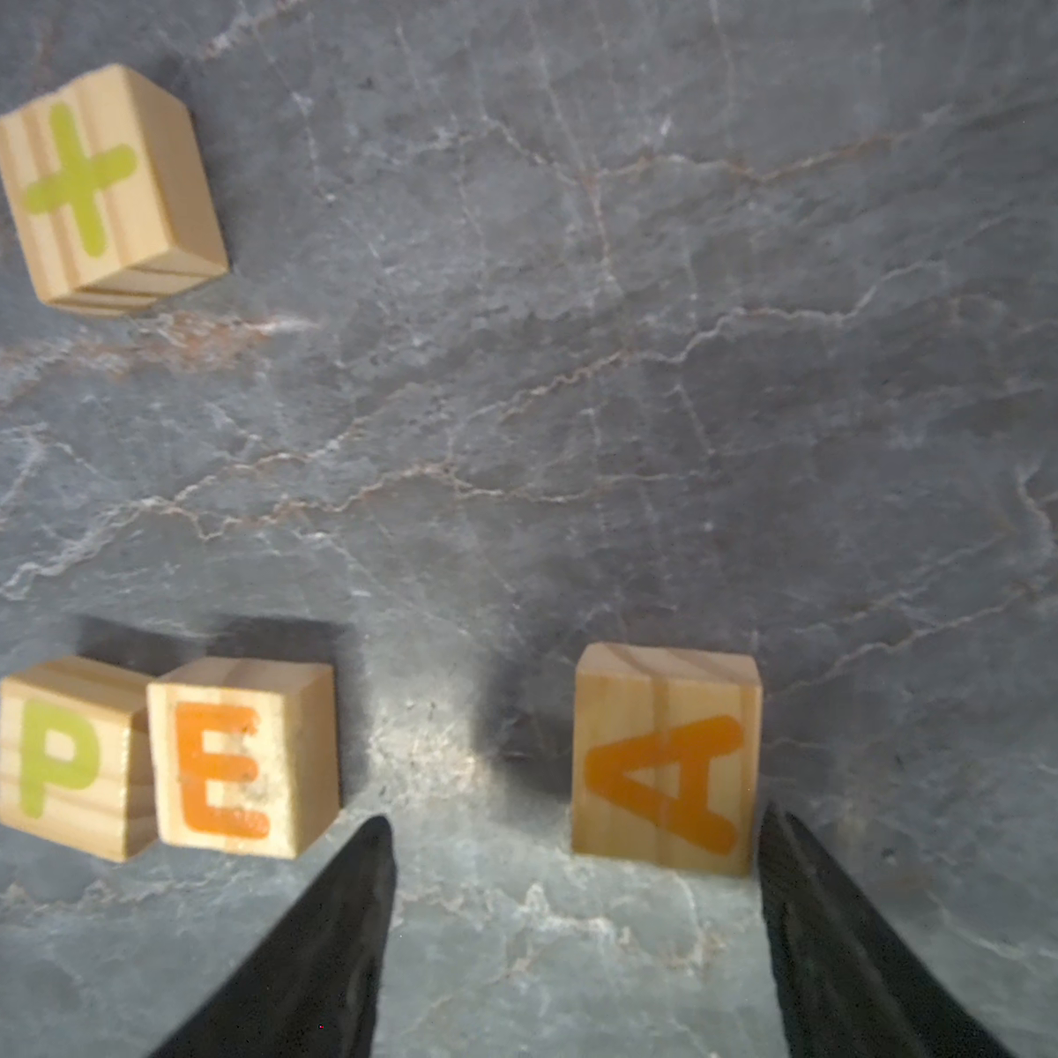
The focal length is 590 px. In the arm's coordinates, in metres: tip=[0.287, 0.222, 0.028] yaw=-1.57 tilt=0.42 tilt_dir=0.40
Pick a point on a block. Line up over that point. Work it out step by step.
Block: at (97, 152)
Spot straight below the gripper: (575, 856)
Error right in the picture: about -0.083 m
Error up in the picture: about 0.107 m
Picture right, in the arm's axes = (cos(yaw), sin(yaw)) = (cos(-1.57), sin(-1.57)) = (0.001, -1.000)
Picture up, in the arm's axes = (-sin(yaw), cos(yaw)) = (1.000, 0.001)
Move = error right * picture right + error up * picture up = -0.083 * (0.001, -1.000) + 0.107 * (1.000, 0.001) = (0.107, 0.083) m
Target = tip + move = (0.287, 0.222) + (0.107, 0.083) = (0.394, 0.305) m
Distance to move = sqrt(0.107^2 + 0.083^2) = 0.135 m
Lined up already (within 0.02 m)? 0.135 >= 0.02, so no
